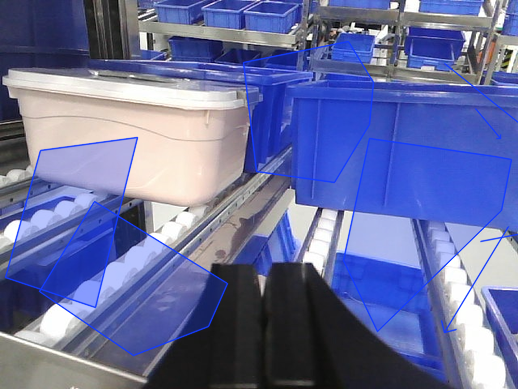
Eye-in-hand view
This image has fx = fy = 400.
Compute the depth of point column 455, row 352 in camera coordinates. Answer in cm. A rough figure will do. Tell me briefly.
It's about 32 cm away.
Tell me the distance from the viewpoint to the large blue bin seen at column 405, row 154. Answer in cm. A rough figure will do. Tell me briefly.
I'd say 53 cm.
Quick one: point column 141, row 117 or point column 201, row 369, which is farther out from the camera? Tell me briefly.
point column 141, row 117
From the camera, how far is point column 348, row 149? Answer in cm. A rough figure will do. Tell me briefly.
54 cm.
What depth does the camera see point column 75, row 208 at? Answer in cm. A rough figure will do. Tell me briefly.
I'd say 53 cm.
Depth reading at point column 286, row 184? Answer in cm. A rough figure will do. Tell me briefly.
It's 77 cm away.
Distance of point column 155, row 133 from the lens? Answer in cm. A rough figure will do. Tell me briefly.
It's about 48 cm away.
